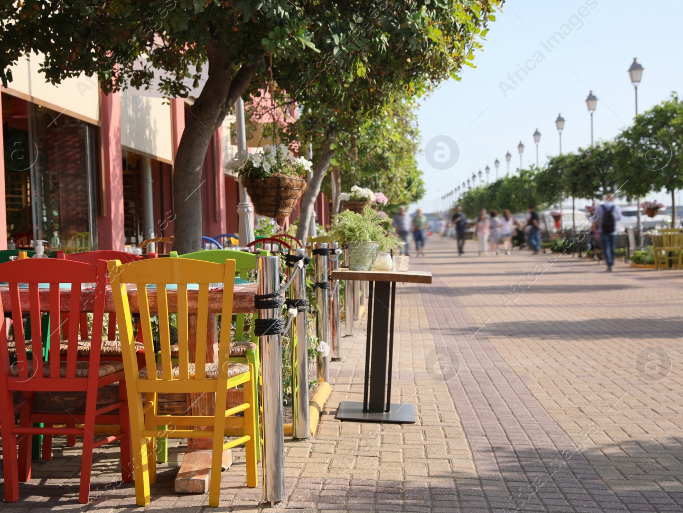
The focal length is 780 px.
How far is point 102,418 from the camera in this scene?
407cm

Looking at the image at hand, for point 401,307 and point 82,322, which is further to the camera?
point 401,307

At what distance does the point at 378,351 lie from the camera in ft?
18.1

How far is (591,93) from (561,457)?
92.5 ft

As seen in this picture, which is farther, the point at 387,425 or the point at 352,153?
the point at 352,153

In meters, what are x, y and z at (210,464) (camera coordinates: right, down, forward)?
(-0.70, 1.10, 4.11)

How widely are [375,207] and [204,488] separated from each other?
11.4 meters

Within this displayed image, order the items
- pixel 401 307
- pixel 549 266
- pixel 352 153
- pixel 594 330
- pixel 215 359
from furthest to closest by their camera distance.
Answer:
pixel 549 266, pixel 352 153, pixel 401 307, pixel 594 330, pixel 215 359

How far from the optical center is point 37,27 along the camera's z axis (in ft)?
20.5

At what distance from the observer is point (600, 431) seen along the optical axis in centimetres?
520

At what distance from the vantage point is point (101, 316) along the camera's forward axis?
3.68 metres

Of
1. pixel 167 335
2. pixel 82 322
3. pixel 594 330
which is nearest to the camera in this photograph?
pixel 167 335

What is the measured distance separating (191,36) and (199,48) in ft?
1.85

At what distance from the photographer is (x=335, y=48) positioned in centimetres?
556

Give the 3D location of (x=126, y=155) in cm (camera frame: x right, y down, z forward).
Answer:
(-409, -192, 1473)

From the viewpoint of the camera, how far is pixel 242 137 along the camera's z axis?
9.14 m

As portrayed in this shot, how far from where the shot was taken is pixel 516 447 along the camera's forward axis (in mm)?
4847

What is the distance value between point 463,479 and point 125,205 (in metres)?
13.0

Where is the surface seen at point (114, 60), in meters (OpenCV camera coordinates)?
(-2.02, -1.75, 6.91)

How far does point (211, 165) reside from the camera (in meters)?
18.5

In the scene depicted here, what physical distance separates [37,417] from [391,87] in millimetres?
4574

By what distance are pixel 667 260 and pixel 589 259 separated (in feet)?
26.3
